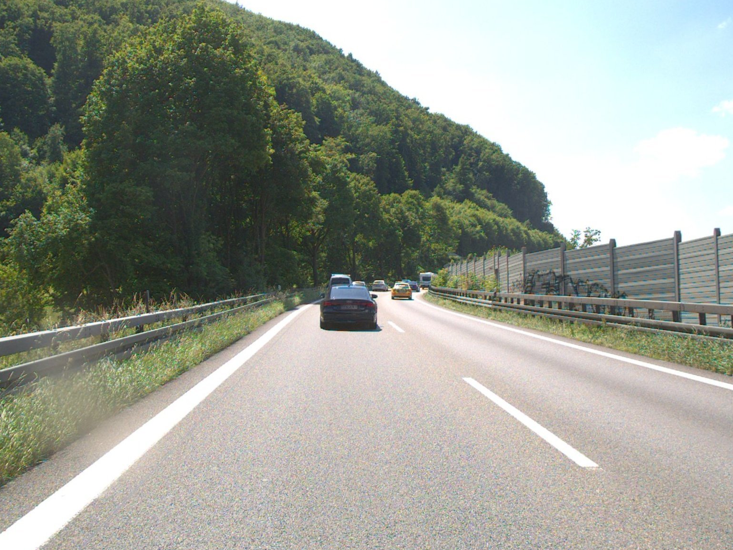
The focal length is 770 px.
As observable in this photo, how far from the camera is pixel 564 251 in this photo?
35.6 meters

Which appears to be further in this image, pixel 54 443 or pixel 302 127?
pixel 302 127

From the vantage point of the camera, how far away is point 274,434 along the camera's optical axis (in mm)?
7548

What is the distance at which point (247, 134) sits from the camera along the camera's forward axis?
147ft

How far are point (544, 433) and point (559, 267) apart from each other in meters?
29.1

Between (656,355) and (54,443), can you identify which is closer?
(54,443)

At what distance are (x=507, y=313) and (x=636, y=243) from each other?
6.07 meters

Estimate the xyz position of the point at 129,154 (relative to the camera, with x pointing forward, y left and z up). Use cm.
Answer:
(4045, 1253, 608)

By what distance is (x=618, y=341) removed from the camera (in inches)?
773

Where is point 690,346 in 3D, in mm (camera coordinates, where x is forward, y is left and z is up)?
(15575, -6541, -1386)

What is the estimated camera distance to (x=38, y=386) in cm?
754

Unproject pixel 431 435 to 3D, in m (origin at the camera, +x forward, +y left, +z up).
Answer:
(7.62, -0.64, -1.52)

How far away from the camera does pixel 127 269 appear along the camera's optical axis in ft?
146

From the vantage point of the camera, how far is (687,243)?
27.0 metres

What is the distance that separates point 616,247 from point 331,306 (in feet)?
45.8

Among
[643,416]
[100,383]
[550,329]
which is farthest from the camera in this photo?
[550,329]

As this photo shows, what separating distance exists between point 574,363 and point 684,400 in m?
4.73

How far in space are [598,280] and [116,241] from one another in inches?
976

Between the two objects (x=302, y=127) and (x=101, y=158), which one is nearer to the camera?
(x=101, y=158)

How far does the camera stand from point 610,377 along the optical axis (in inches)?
505

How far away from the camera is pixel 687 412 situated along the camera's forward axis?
941 centimetres

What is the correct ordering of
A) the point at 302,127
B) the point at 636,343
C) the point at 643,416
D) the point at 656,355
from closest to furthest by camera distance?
the point at 643,416 → the point at 656,355 → the point at 636,343 → the point at 302,127

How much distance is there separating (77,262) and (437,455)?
37986mm
